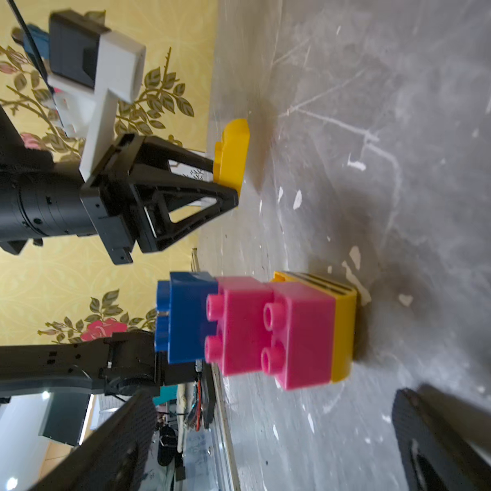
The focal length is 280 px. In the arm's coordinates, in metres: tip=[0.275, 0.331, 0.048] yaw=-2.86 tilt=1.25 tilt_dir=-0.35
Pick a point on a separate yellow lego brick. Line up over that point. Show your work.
Separate yellow lego brick: at (230, 157)
Where the gripper would land: (368, 388)
Error right in the image: about -0.100 m
Error up in the image: about 0.127 m
Image right, in the arm's axes = (cos(yaw), sin(yaw)) = (cos(-2.86), sin(-2.86)) = (-0.961, -0.278)
Image up, in the arm's axes = (-sin(yaw), cos(yaw)) = (0.278, -0.961)
Move = error right * image right + error up * image up = -0.100 * (-0.961, -0.278) + 0.127 * (0.278, -0.961) = (0.131, -0.094) m
Target = tip + move = (0.275, 0.331) + (0.131, -0.094) = (0.406, 0.237) m
Length of the move = sqrt(0.131^2 + (-0.094)^2) = 0.161 m
Lined up before moving (within 0.02 m)? 0.161 >= 0.02, so no
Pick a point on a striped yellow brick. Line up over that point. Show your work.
Striped yellow brick: at (342, 331)
Where the gripper would land: (368, 388)
Error right in the image: about 0.001 m
Error up in the image: about 0.022 m
Image right, in the arm's axes = (cos(yaw), sin(yaw)) = (cos(-2.86), sin(-2.86)) = (-0.961, -0.278)
Image up, in the arm's axes = (-sin(yaw), cos(yaw)) = (0.278, -0.961)
Move = error right * image right + error up * image up = 0.001 * (-0.961, -0.278) + 0.022 * (0.278, -0.961) = (0.005, -0.021) m
Target = tip + move = (0.275, 0.331) + (0.005, -0.021) = (0.280, 0.310) m
Length of the move = sqrt(0.005^2 + (-0.021)^2) = 0.022 m
Lined up before moving (within 0.02 m)? 0.022 >= 0.02, so no
